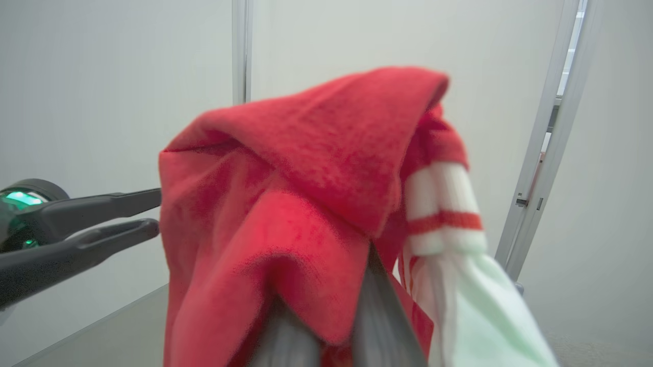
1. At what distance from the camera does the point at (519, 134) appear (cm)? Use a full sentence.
The camera is separated from the point at (519, 134) by 65.6 cm.
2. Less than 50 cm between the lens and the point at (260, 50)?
No
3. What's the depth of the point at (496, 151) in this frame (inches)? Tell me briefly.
The point at (496, 151) is at a depth of 27.0 in.
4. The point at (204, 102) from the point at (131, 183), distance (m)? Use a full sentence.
The vector from the point at (204, 102) to the point at (131, 183) has a length of 0.320 m.
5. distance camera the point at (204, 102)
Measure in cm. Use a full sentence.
Looking through the camera, the point at (204, 102) is about 78.6 cm away.
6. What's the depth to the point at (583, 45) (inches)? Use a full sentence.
The range from the camera to the point at (583, 45) is 22.0 in.
